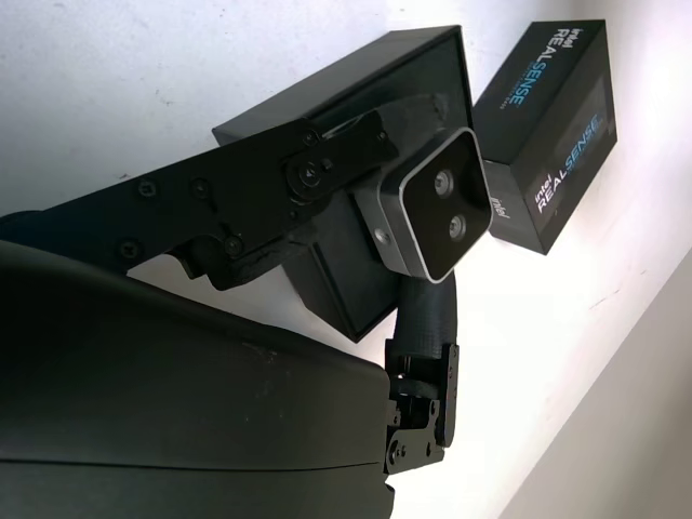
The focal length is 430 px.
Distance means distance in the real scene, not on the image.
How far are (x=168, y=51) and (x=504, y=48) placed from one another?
0.493 ft

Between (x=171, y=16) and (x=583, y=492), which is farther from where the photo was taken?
(x=583, y=492)

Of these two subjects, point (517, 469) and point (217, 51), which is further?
point (517, 469)

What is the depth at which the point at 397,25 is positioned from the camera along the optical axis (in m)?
0.156

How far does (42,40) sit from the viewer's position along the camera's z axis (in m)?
0.099

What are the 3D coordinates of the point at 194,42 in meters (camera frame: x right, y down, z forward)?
(-0.045, -0.061, 0.117)

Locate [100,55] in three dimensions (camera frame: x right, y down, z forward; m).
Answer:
(-0.064, -0.052, 0.106)

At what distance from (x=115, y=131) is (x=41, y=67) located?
2.0cm

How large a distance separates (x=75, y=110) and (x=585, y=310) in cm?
33.0

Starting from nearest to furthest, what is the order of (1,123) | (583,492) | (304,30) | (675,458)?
(1,123)
(304,30)
(583,492)
(675,458)

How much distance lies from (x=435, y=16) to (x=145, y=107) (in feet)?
0.378

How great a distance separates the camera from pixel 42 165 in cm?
10.5

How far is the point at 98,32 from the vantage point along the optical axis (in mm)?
105

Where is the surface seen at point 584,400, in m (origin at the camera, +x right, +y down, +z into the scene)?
(0.199, 0.122, 0.367)

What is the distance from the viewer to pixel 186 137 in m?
0.123

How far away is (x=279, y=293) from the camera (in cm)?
15.2

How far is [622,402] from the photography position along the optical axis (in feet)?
1.418

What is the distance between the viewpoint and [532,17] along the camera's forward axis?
0.201 m

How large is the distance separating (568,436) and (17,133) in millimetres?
420

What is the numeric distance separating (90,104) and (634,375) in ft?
1.660

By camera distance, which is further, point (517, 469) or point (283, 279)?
point (517, 469)

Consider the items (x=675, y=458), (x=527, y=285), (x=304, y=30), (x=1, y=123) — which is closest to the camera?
(x=1, y=123)

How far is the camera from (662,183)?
1.132 feet
